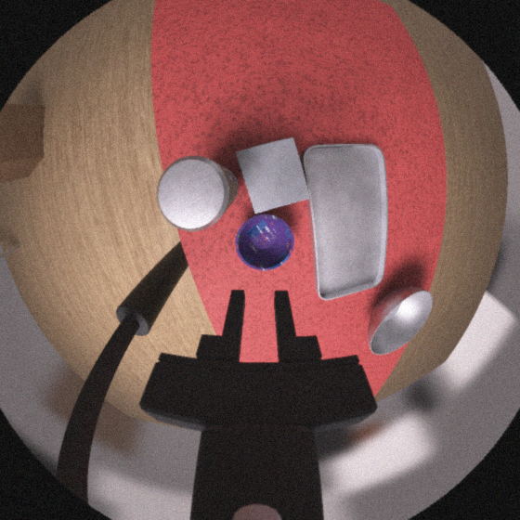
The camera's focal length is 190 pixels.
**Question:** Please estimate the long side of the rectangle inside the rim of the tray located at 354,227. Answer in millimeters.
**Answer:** 251 millimetres.

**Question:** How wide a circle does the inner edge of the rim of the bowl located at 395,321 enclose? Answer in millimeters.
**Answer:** 176 millimetres.

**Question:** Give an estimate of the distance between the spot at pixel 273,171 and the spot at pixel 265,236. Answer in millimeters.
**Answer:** 102 millimetres.

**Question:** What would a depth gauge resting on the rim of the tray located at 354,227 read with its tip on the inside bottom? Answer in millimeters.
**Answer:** 15 millimetres.

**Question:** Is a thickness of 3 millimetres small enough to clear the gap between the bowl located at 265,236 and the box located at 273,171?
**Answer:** Yes.

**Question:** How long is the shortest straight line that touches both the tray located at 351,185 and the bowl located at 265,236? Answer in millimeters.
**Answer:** 37 millimetres.

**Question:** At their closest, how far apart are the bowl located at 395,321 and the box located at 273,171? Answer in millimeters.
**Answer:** 248 millimetres.

